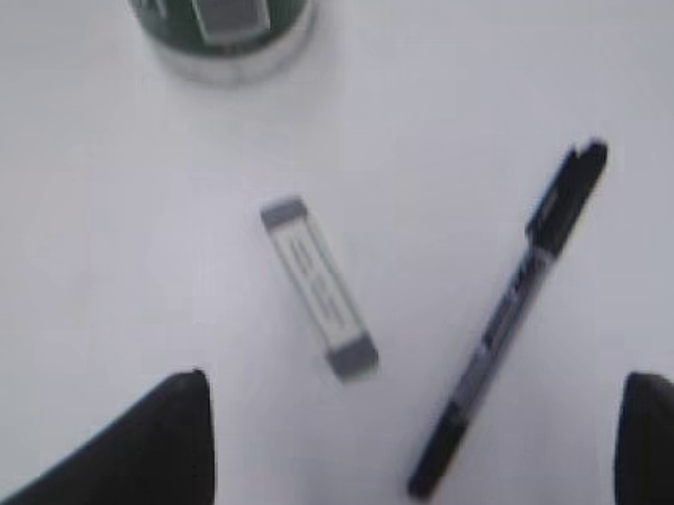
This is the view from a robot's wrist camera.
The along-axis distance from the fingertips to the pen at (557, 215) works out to 145 mm.
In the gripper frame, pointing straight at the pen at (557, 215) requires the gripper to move down.
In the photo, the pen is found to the right of the gripper.
